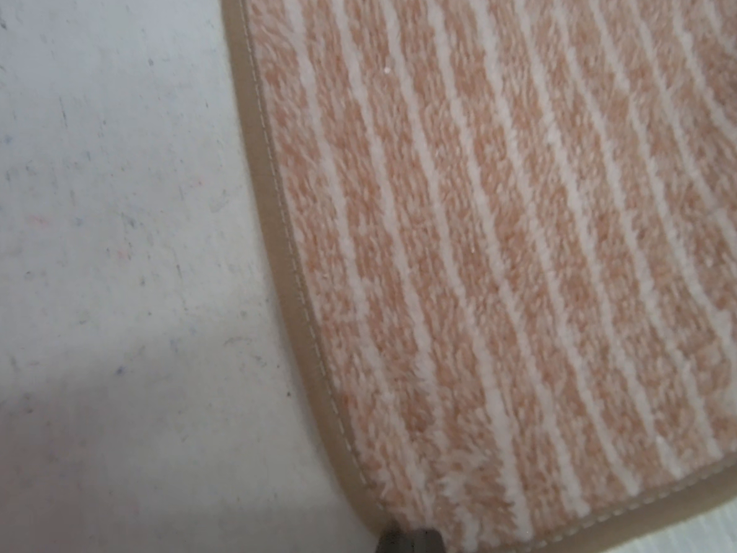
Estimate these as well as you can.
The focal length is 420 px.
From where this photo was taken, how far away is the dishcloth located at (556, 218)? A rough figure will do. Answer: Looks like 11 cm.
From where this photo was taken, how far away is the surface at (136, 243)? A rough figure will do. Answer: Looks like 11 cm.
From where this photo was taken, how far away is the surface at (667, 478)? A rough figure will do. Answer: Looks like 10 cm.
